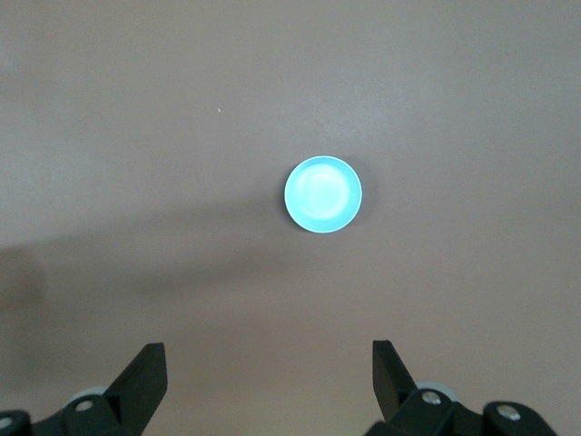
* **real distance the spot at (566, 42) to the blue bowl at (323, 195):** 0.443 m
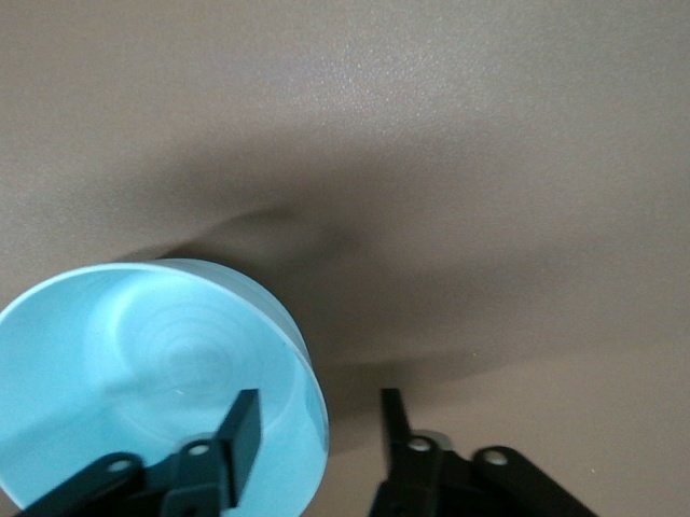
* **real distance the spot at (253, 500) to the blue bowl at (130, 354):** 0.081 m
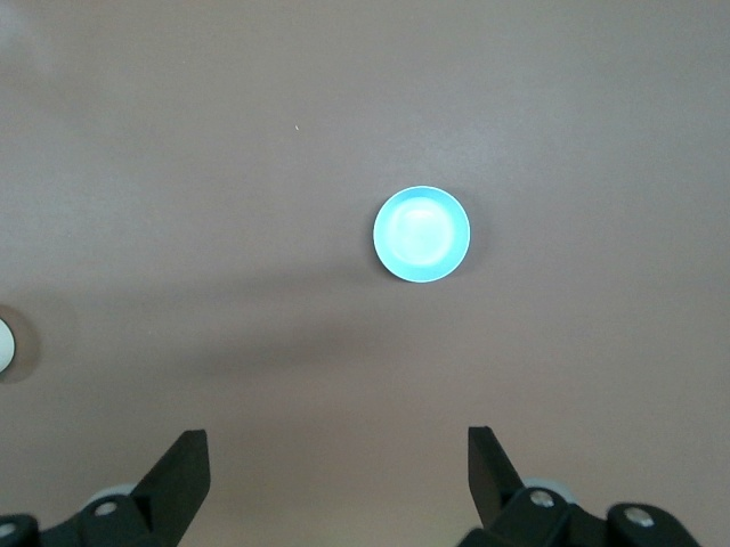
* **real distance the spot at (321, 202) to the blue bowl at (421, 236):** 0.141 m
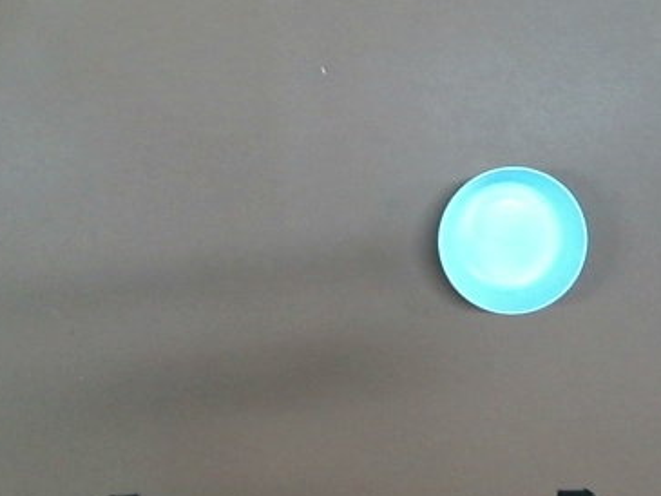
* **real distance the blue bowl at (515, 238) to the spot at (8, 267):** 0.455 m
